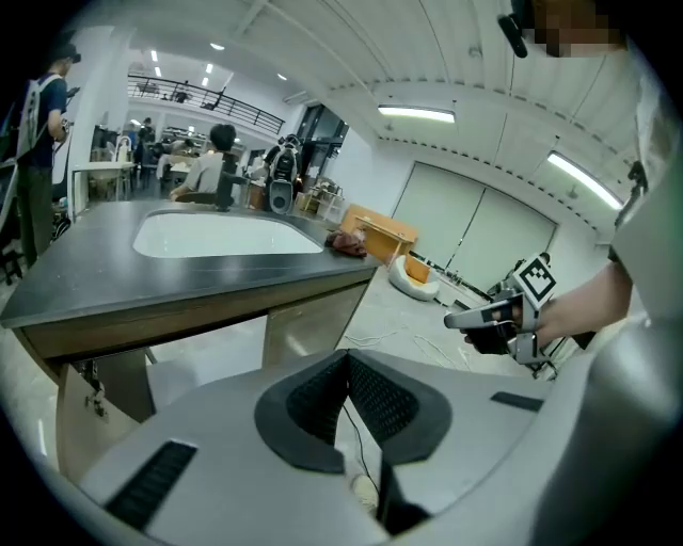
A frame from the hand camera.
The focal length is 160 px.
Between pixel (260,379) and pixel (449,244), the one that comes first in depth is pixel (260,379).
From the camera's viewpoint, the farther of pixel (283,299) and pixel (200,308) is pixel (283,299).
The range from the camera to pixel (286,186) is two thousand seventy-nine millimetres.
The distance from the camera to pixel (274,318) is two hundred ninety-four millimetres.
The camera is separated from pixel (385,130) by three thousand eighteen millimetres.
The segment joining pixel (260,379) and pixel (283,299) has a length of two hundred thirty-three millimetres.
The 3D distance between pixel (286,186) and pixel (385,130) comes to two thousand nine hundred eleven millimetres.
